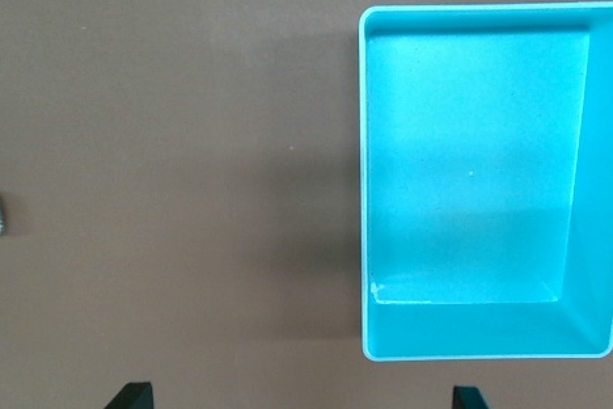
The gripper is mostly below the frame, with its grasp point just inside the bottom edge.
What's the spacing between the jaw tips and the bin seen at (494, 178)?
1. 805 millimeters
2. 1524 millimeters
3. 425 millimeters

3

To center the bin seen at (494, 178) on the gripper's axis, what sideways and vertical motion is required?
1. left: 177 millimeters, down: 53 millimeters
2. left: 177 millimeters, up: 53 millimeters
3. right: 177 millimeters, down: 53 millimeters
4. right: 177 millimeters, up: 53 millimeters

4

